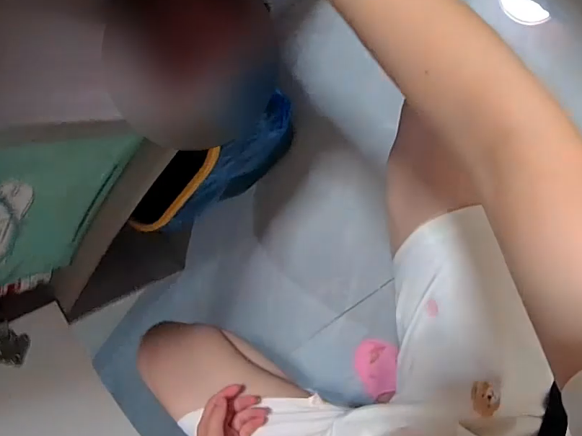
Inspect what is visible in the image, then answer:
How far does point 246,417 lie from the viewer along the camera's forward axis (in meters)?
0.488

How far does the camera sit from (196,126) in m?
0.401

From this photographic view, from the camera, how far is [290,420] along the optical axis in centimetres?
49.8

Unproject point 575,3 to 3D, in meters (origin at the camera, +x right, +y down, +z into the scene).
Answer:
(0.369, -0.316, 0.470)

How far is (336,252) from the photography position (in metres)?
0.703

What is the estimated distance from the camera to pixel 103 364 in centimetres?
88.6

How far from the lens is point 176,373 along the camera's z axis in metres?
0.564

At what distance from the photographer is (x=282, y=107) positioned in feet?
2.022

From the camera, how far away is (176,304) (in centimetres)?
84.8

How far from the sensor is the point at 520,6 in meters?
0.498

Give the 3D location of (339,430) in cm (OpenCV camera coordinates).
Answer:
(4.3, 22.5, 43.0)
